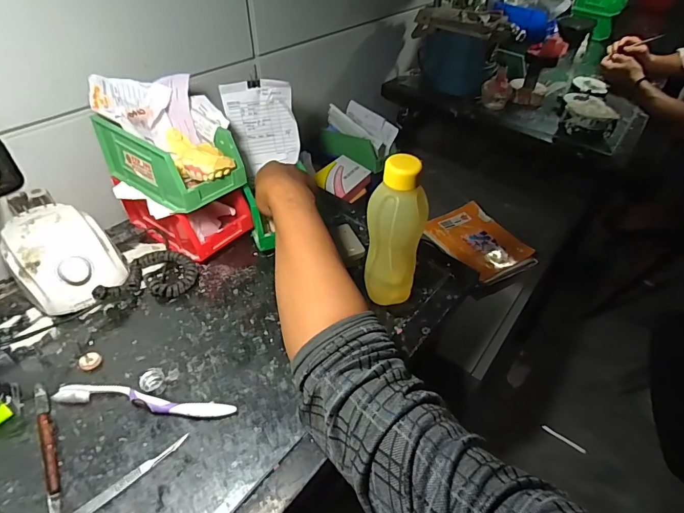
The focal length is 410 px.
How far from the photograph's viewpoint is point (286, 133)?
66.8 cm

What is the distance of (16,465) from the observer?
0.418 m

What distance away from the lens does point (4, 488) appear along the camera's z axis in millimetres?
404

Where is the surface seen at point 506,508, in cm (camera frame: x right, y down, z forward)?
(11.5, 17.6, 27.5)

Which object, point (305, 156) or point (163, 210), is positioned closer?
point (163, 210)

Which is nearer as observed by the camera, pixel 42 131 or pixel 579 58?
pixel 42 131

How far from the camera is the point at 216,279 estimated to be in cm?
59.3

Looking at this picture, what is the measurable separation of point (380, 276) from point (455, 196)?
593 millimetres

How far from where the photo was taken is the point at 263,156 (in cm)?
67.3

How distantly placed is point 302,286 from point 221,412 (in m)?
0.157

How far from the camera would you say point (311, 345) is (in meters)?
0.417

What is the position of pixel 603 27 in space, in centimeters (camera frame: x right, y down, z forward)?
(94.9, -82.8, 139.1)

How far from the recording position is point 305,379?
41.4 centimetres

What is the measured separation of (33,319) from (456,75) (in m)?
0.973

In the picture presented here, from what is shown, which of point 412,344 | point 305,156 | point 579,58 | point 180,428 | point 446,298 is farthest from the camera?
point 579,58

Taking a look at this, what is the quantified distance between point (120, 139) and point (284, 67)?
447 mm

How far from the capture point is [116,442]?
0.433 m

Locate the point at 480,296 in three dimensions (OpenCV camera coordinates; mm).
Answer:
(290, 83, 827)

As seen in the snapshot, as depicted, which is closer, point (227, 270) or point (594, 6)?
point (227, 270)

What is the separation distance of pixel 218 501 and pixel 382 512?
157mm

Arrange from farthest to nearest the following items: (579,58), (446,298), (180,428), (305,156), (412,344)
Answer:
(579,58) → (305,156) → (446,298) → (412,344) → (180,428)

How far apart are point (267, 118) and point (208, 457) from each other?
478mm

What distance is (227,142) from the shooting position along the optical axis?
561 mm
